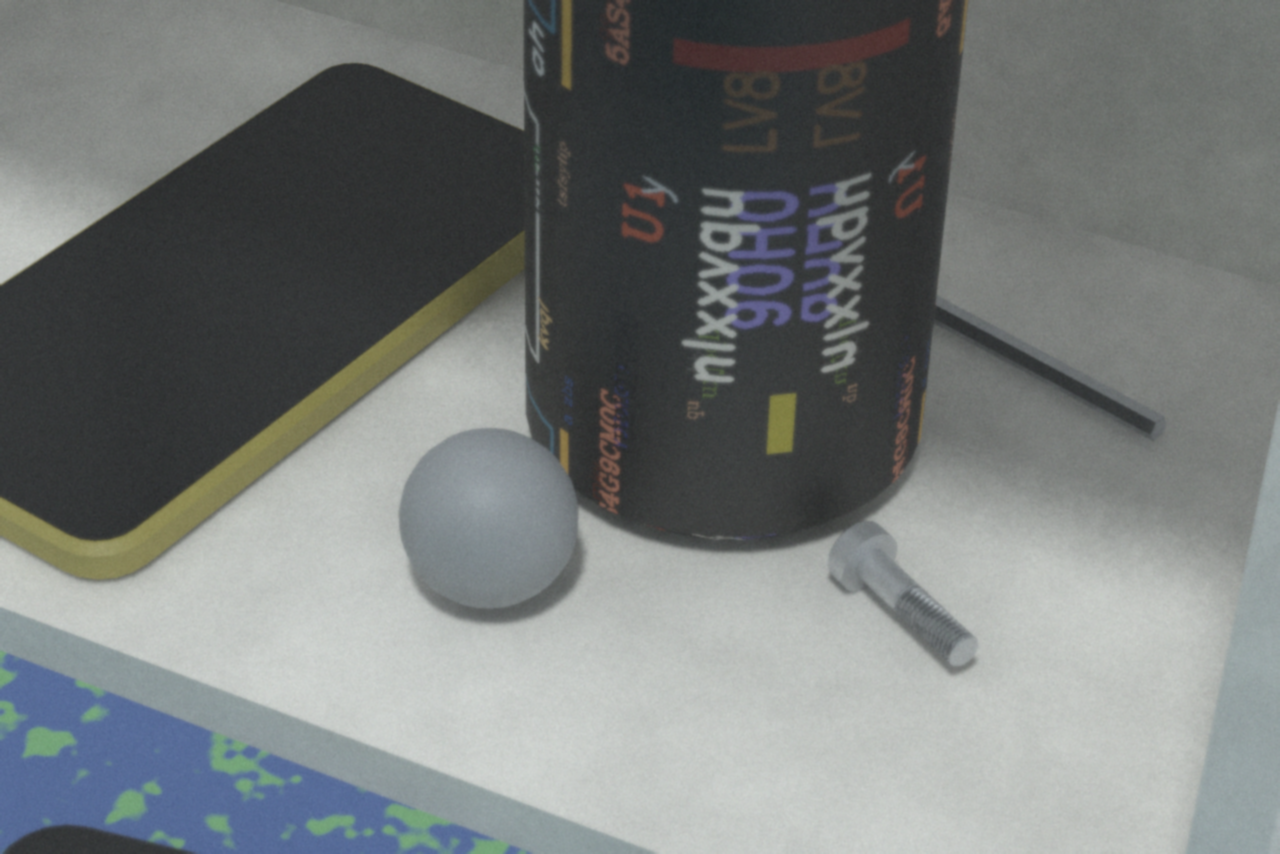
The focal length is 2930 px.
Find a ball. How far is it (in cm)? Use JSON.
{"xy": [488, 518], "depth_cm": 45.9}
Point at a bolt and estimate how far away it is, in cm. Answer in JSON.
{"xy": [878, 571], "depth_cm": 47.6}
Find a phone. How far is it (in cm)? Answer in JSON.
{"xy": [243, 309], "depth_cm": 52.5}
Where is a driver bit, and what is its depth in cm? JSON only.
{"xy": [1049, 370], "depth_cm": 52.4}
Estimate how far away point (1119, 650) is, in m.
0.47
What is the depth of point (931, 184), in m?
0.46
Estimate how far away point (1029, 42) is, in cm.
54.4
